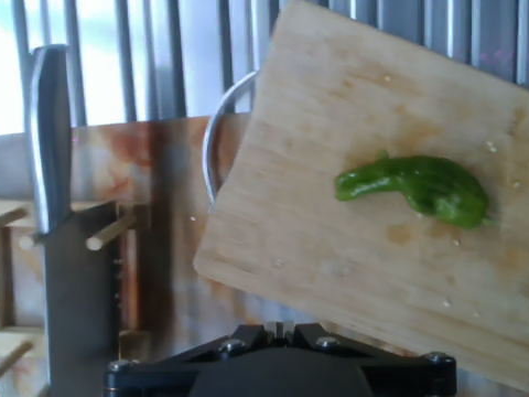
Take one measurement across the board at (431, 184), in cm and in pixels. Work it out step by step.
Physical span ≈ 23.5 cm
Endpoints: (377, 338), (473, 69)
Span in pixels = sqrt((473 - 377)^2 + (338 - 69)^2) = 286 px
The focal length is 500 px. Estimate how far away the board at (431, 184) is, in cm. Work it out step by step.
Depth = focal length * physical span / span in pixels = 500 * 23.5 / 286 = 41.1 cm
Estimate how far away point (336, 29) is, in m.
0.386
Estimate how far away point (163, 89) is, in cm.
40.7
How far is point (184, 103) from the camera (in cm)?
40.9
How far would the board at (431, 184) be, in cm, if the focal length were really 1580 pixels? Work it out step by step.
Depth = focal length * physical span / span in pixels = 1580 * 23.5 / 286 = 129.8 cm
